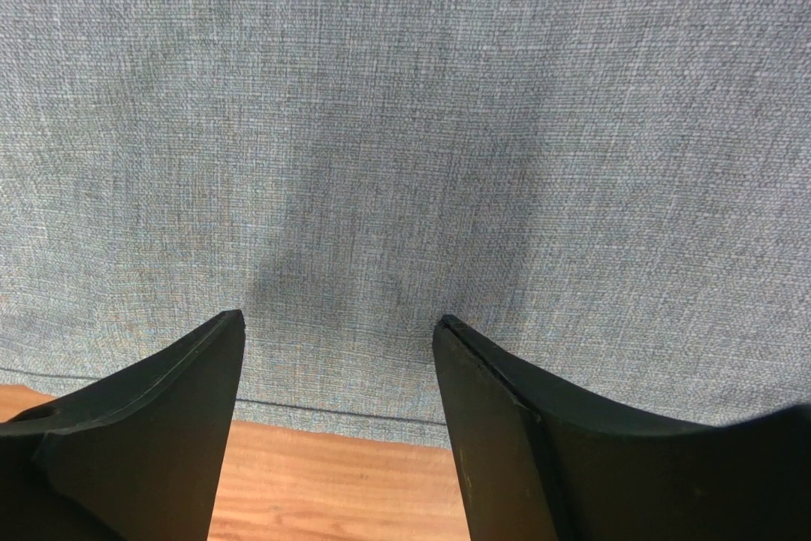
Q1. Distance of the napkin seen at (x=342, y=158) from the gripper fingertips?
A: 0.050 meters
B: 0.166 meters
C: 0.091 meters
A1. A: 0.050 meters

